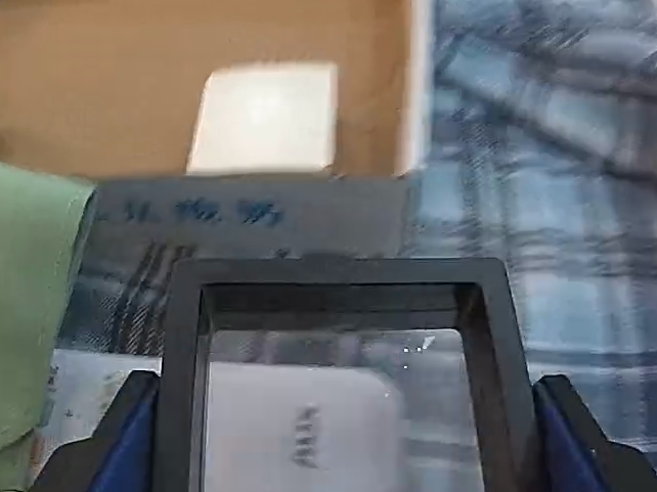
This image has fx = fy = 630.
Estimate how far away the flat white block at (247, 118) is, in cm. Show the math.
Physical size ≈ 4.7 cm
Edges: (196, 118), (337, 118)
Size in the image = 337 - 196 = 141 px
Distance from the camera = focal length * physical size / size in the image = 630 * 4.7 / 141 = 21.0 cm
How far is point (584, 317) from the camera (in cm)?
17.5
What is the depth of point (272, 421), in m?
0.144
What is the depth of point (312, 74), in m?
0.213
